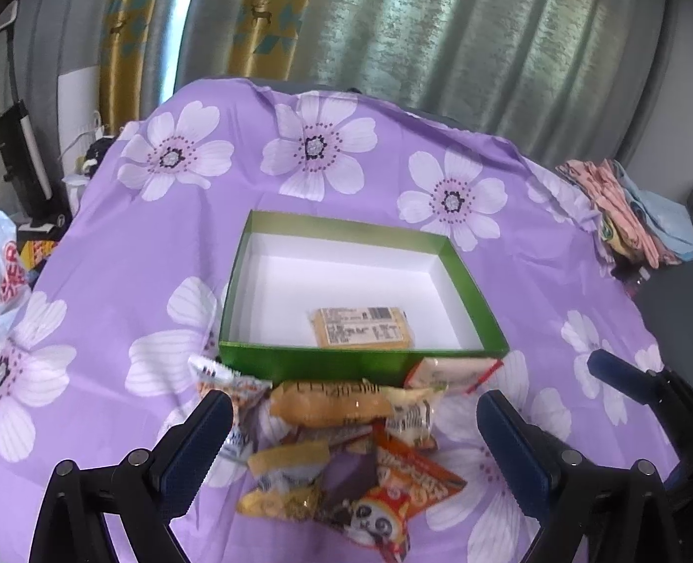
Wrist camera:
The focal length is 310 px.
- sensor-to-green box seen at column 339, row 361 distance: 237 millimetres
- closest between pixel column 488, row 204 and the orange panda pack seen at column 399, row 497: The orange panda pack seen at column 399, row 497
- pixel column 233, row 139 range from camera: 523 millimetres
